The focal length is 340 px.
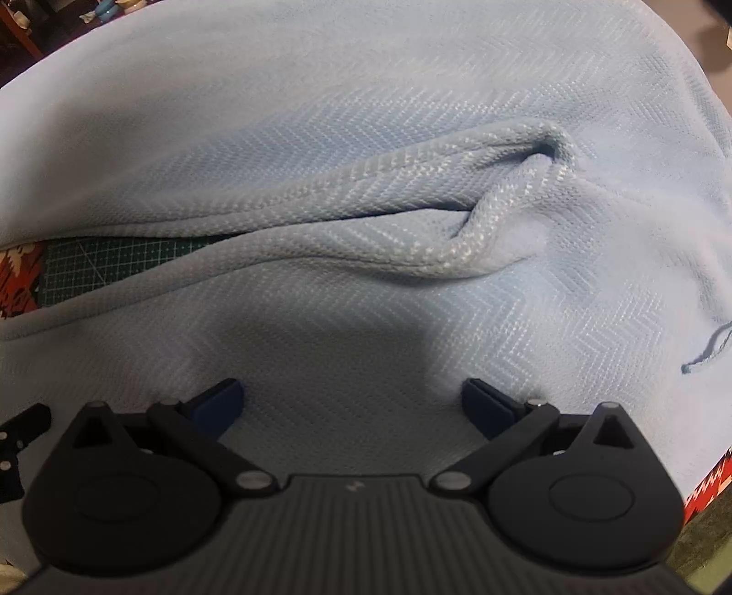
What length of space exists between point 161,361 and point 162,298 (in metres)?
0.029

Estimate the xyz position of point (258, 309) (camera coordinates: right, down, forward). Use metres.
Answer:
(-0.042, 0.004, 0.134)

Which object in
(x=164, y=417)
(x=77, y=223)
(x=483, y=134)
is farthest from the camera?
(x=77, y=223)

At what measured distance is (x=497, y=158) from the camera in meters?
0.129

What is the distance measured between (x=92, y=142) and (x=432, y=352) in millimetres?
262

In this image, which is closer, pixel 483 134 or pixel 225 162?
pixel 483 134

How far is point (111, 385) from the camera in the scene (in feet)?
0.429

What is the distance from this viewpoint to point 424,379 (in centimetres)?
12.8

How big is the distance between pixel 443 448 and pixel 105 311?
177 mm

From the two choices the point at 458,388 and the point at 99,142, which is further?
the point at 99,142

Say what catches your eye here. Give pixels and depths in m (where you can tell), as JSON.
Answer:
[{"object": "rolled hem", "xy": [411, 219], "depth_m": 0.129}, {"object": "loose thread", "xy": [708, 354]}]

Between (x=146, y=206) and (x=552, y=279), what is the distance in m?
0.205

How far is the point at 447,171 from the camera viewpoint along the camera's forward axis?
13.0cm

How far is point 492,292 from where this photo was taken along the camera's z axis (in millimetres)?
128

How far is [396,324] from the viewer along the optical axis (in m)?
0.130

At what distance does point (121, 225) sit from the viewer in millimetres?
153

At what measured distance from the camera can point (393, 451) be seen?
12.8 centimetres

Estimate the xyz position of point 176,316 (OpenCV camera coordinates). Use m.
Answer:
(-0.084, 0.007, 0.136)
